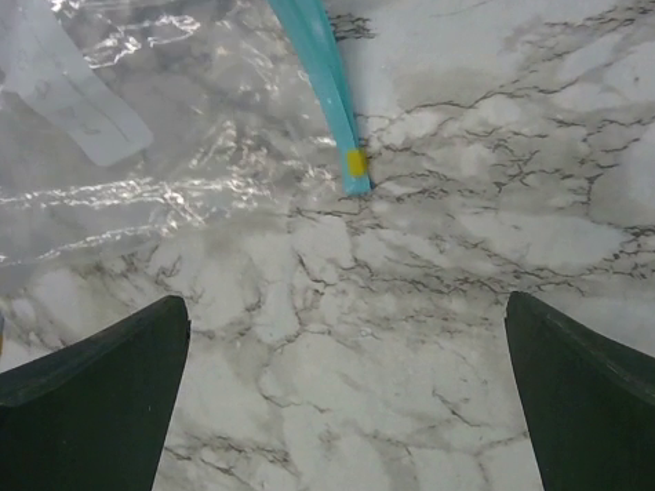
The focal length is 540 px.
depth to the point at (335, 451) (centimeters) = 32.7
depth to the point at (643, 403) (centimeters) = 7.1
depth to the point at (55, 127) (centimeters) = 46.9
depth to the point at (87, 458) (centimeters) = 9.7
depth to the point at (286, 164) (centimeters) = 32.8
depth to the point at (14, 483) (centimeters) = 7.8
